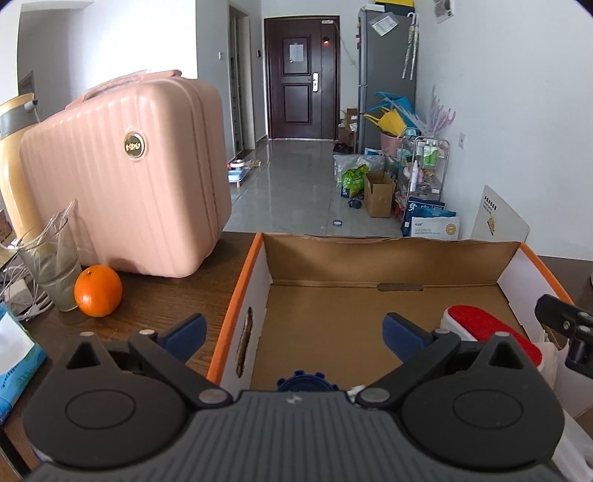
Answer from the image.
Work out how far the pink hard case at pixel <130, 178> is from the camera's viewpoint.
23.8 cm
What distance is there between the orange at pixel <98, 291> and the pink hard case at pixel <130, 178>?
13.0 cm
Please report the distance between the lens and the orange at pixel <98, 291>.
24.9 cm
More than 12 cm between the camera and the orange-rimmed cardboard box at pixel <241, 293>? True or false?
True
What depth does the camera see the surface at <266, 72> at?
372.3 cm
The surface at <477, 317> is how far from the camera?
21.5 cm
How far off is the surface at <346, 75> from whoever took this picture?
358.7 cm
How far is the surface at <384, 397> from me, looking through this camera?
5.8 cm
